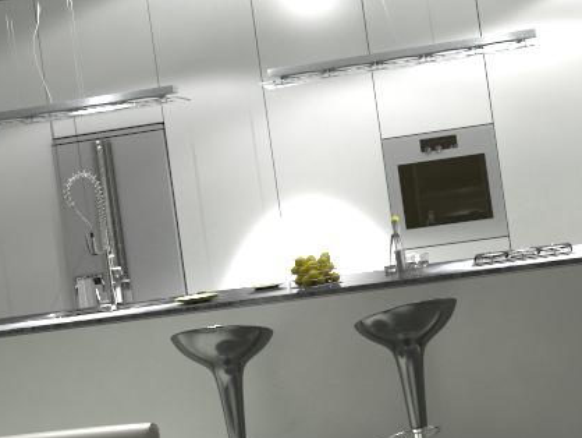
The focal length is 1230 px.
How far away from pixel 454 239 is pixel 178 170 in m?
1.81

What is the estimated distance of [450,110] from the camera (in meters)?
7.61

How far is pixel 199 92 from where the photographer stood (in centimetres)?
789

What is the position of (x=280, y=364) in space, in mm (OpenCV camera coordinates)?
(-49, 694, 5916)

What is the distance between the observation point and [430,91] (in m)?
7.63

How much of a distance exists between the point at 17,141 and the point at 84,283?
103 cm

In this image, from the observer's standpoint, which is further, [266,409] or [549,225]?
[549,225]

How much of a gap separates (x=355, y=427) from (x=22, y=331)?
5.61 feet

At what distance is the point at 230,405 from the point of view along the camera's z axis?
549 centimetres

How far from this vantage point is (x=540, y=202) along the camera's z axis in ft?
24.7

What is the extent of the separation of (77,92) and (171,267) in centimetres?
129

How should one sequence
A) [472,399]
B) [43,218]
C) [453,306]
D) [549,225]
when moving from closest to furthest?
[453,306], [472,399], [549,225], [43,218]

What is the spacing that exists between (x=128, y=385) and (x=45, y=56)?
2.86 m

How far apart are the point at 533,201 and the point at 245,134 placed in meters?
1.85

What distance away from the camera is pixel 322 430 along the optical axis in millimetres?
5891

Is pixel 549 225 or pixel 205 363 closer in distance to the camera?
pixel 205 363

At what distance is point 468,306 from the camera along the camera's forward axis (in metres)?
5.74

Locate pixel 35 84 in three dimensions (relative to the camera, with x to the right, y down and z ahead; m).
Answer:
(-1.67, -0.88, 8.09)

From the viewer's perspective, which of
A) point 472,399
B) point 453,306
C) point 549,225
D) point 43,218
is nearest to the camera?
point 453,306

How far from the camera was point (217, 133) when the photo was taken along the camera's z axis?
788cm

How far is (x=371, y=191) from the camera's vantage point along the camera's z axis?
7716mm

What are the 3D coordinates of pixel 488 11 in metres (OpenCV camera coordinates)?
(1.21, -1.27, 7.54)
